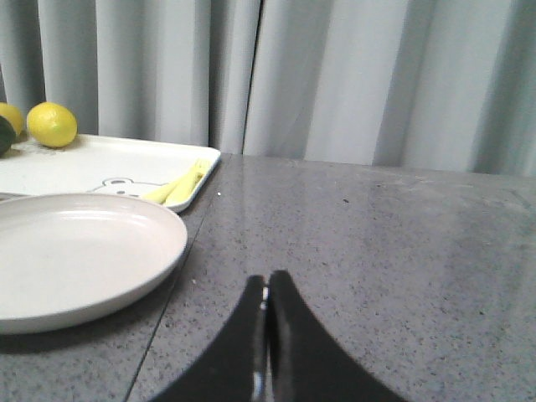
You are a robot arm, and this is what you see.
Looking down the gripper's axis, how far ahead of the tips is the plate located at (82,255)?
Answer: That'd be 20.7 cm.
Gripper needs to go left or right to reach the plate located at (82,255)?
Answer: Left, that's it.
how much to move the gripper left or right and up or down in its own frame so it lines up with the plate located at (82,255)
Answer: Go 15.8 cm left and 10.1 cm down.
